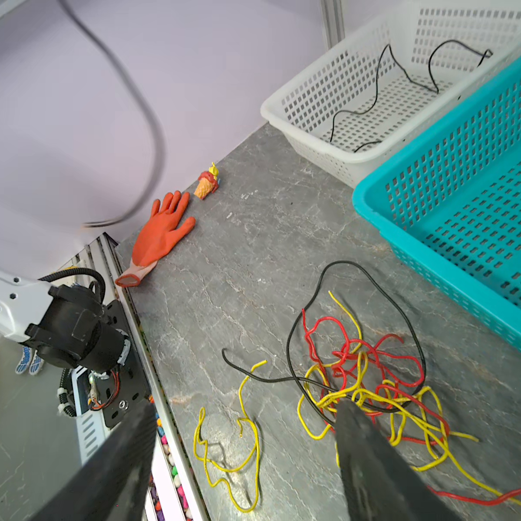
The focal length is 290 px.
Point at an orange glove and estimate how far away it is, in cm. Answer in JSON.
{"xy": [160, 234], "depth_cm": 57.2}
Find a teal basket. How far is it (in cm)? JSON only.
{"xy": [513, 203], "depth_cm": 35.3}
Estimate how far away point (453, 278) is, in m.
0.236
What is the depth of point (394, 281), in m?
0.362
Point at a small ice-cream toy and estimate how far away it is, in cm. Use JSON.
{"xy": [209, 183], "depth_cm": 59.7}
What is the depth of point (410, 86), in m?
0.547
